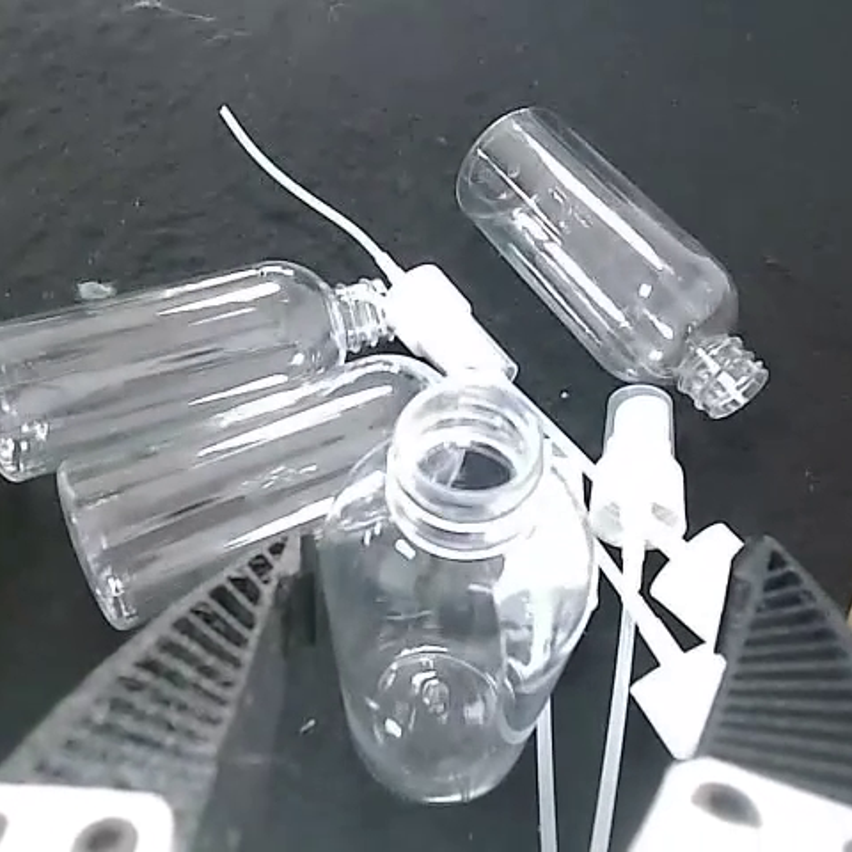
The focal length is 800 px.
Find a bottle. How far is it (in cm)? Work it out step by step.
Location: (638, 291)
Endpoints: (563, 320), (666, 217)
Size in pixels = sqrt((666 - 563)**2 + (320 - 217)**2) = 146 px
Physical size ~ 3.9 cm
Distance = focal length * physical size / size in pixels = 800 * 3.9 / 146 = 21.4 cm
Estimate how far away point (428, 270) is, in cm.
23.8
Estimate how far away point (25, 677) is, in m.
0.188
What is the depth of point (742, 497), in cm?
21.0
